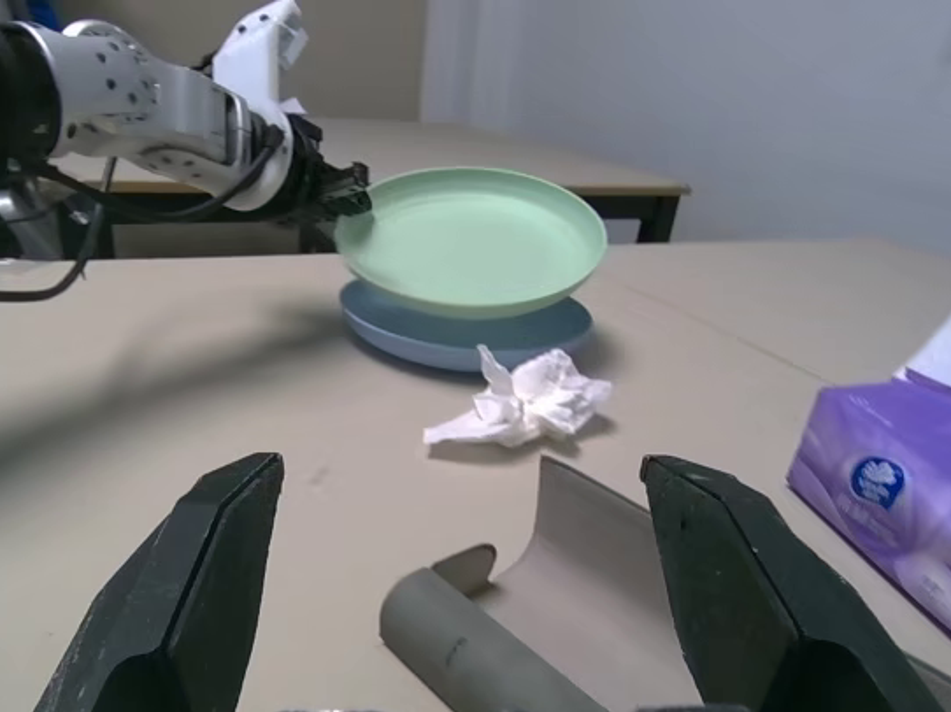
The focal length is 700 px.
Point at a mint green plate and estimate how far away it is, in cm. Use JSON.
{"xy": [460, 241], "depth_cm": 53.2}
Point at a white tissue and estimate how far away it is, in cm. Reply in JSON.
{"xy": [546, 398], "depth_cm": 39.3}
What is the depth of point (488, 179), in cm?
56.1
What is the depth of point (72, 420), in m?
0.369
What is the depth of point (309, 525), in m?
0.306
